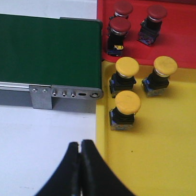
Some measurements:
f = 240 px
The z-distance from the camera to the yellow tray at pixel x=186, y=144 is 15.8 inches.
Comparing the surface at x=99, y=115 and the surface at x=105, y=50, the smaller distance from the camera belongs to the surface at x=99, y=115.
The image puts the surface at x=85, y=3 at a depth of 22.4 inches.
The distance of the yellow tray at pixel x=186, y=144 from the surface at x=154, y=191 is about 3.9 inches.
